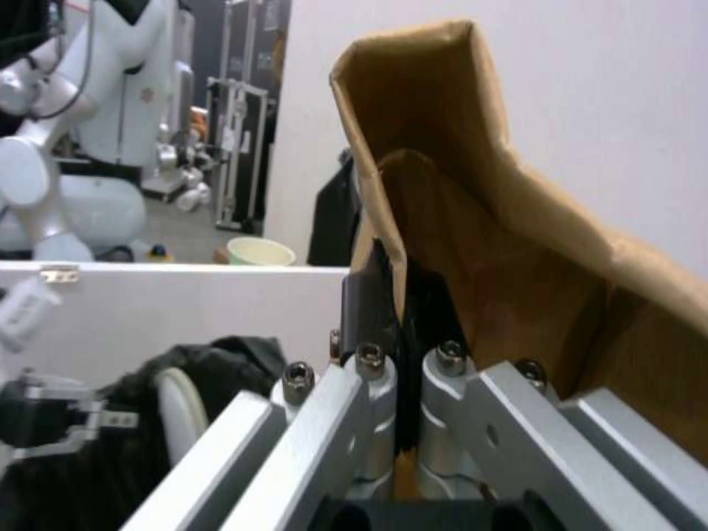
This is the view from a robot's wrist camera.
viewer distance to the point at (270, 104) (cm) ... 243
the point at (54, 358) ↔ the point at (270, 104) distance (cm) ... 208
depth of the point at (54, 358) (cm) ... 57
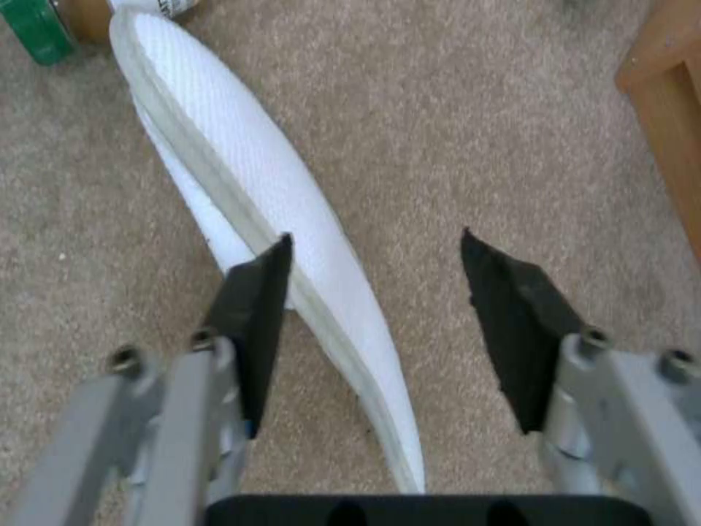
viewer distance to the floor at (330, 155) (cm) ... 26
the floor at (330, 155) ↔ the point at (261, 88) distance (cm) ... 6
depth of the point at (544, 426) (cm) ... 9
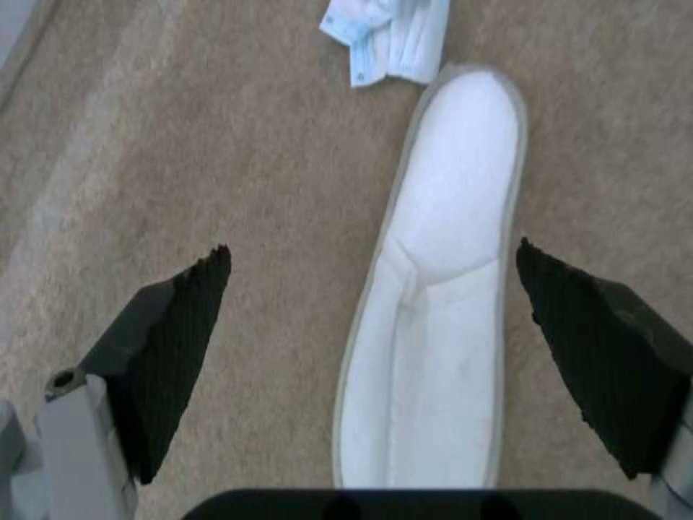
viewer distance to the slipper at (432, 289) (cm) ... 25
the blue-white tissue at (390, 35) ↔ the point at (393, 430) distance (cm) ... 25
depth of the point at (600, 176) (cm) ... 25
